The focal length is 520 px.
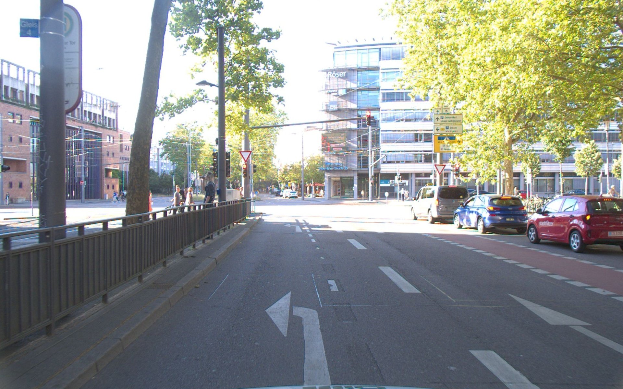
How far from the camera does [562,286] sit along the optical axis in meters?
8.68

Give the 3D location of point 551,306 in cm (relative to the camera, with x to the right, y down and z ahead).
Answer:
(323, 151, 720)

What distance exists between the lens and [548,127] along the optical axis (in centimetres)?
4029

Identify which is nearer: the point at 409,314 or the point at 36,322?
the point at 36,322

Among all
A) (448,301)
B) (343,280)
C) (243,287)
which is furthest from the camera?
(343,280)

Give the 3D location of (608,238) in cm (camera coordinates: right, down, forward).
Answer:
(759, 117, 1362)

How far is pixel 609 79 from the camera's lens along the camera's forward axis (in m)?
26.6

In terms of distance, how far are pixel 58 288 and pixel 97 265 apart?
950mm

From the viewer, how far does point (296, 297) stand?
7.69 meters

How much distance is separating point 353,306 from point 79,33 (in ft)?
16.5

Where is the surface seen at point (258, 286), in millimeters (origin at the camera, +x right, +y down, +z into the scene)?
(-942, 1470, 8520)

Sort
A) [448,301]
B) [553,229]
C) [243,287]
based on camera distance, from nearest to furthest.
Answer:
[448,301] < [243,287] < [553,229]

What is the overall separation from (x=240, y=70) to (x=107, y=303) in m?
15.2

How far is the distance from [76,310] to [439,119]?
112 ft

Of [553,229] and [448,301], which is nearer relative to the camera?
[448,301]

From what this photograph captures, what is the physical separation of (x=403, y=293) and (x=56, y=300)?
16.0 feet

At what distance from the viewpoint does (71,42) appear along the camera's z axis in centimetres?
642

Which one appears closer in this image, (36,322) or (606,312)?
(36,322)

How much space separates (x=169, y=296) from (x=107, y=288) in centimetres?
87

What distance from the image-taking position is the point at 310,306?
7.15 meters

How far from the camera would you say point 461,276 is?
972cm

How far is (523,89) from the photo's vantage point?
79.4 ft

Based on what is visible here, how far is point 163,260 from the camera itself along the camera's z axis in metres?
8.93
